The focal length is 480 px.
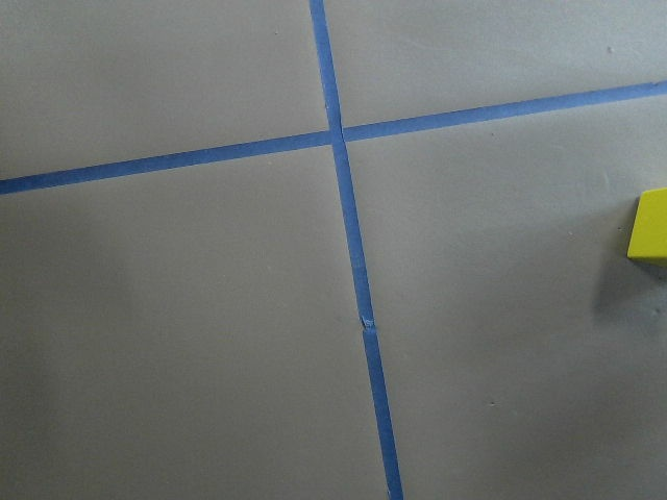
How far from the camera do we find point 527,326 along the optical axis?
0.344 m

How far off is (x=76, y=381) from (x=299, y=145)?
0.736 ft

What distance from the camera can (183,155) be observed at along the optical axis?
1.109 ft

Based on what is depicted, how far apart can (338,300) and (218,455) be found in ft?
0.443

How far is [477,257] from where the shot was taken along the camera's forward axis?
1.129 feet

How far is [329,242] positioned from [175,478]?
0.638 ft

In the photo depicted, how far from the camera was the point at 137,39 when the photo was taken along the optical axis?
0.339 metres

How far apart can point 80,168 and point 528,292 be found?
32.6 centimetres

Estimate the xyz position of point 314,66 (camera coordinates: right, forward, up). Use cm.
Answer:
(-1.4, 34.3, 13.2)

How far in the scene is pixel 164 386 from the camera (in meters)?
0.334

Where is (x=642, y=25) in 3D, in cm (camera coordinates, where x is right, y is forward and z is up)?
(22.6, 35.2, 16.7)

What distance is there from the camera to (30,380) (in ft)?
1.085

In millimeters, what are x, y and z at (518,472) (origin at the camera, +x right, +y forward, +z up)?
(130, 342, -155)

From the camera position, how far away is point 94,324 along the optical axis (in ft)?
1.093

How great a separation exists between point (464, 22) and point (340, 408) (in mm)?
289

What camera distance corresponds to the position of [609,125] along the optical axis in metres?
0.350

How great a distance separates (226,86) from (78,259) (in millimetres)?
158

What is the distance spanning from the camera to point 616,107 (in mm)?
350
